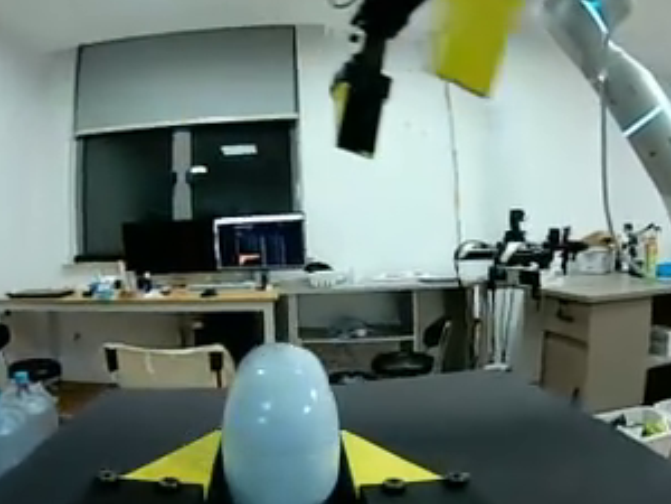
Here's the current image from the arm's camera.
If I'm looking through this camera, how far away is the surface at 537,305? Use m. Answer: 2.08 metres.
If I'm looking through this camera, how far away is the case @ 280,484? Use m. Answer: 0.08 metres.
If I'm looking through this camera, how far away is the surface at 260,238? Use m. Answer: 2.75 metres.
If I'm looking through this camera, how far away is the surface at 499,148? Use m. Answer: 2.96 metres.
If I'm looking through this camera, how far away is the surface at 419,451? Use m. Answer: 0.47 metres.
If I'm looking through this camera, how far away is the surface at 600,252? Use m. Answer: 2.46 metres.
